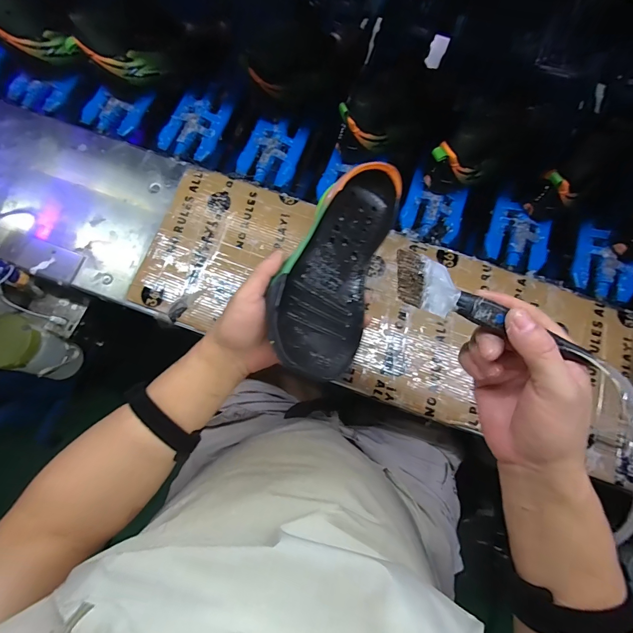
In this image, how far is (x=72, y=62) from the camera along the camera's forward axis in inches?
23.97

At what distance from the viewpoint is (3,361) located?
476 millimetres

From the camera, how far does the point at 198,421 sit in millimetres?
369

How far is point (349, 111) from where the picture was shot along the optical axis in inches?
19.59

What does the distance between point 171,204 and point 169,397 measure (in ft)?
1.03

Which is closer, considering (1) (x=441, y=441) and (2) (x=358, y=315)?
(2) (x=358, y=315)

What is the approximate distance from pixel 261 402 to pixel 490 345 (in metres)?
0.38

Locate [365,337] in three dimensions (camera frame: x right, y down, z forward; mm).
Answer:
(68, 29, 496)

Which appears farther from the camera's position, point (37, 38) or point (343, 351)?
point (37, 38)

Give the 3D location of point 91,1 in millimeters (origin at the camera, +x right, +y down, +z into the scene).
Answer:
(-327, -459, 527)

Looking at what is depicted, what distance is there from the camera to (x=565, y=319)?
0.51 meters

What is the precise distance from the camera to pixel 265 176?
23.40 inches

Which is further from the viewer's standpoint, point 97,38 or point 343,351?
point 97,38

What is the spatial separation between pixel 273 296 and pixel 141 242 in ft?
0.99

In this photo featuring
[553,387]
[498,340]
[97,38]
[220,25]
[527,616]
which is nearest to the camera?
[553,387]

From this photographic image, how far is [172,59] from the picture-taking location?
60.5 cm

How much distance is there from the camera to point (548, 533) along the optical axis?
0.851 feet

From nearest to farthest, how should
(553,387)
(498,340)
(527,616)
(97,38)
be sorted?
(553,387)
(498,340)
(527,616)
(97,38)

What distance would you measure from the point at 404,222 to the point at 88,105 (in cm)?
57.8

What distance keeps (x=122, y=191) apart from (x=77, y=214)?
7.2 centimetres

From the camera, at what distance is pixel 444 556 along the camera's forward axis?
45.8 cm

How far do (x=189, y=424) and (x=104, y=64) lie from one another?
1.894ft

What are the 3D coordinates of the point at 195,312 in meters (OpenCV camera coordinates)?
(-0.167, -0.005, 0.500)
